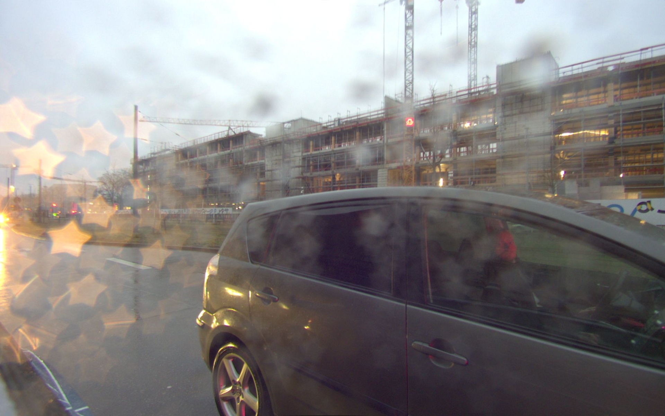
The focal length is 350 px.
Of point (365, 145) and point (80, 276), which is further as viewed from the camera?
point (365, 145)

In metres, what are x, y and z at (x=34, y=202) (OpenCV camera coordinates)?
(-48.44, -0.71, 57.18)

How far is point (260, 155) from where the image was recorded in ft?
247

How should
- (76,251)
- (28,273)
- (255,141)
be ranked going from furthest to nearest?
(255,141)
(76,251)
(28,273)

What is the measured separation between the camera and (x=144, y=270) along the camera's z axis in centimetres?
884

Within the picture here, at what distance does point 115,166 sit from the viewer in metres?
30.4

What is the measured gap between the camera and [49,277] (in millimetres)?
7916

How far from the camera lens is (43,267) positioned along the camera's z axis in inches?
369

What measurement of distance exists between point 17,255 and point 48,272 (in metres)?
5.12

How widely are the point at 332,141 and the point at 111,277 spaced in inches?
2149

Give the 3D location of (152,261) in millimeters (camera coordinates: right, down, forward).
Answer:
(-5068, 1548, 9998)

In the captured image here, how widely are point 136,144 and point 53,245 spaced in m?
13.7

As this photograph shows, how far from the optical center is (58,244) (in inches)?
640

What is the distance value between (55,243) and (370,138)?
178 ft

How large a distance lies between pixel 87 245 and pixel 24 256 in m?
3.63

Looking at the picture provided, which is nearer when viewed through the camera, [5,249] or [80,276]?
[80,276]

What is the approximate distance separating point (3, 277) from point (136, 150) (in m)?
21.5

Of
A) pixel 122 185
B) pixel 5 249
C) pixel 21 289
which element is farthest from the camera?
pixel 122 185

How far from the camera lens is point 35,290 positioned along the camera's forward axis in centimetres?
665

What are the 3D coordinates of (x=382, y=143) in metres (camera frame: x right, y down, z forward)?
(8.66, -9.63, 53.81)

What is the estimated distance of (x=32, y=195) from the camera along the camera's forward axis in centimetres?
5697

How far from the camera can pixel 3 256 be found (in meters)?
11.9
